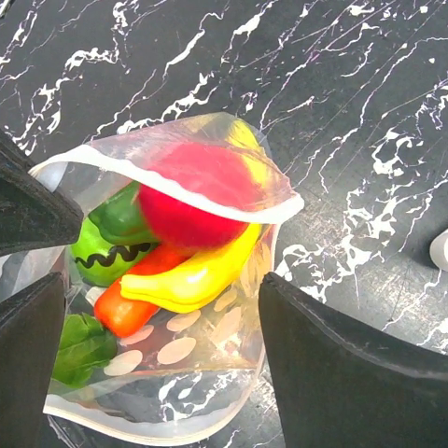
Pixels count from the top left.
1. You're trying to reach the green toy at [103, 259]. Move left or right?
left
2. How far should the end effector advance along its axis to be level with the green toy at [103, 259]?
119 mm
